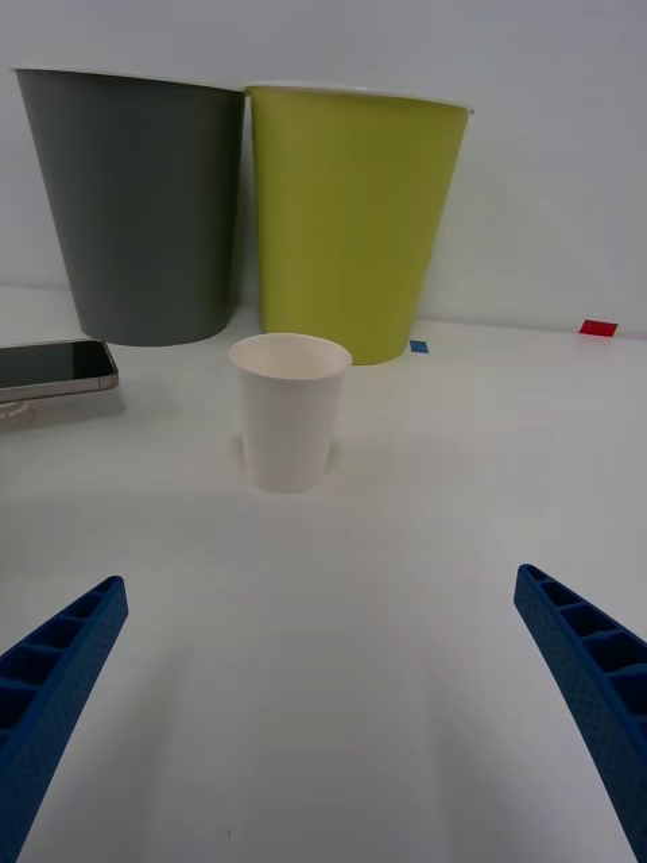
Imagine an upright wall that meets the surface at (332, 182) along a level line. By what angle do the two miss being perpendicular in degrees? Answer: 81
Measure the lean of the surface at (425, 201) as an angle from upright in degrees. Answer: 10
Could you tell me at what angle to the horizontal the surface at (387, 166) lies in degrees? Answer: 80
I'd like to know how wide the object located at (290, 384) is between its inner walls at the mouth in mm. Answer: 65
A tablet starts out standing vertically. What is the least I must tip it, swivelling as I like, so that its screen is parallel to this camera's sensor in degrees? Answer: 29
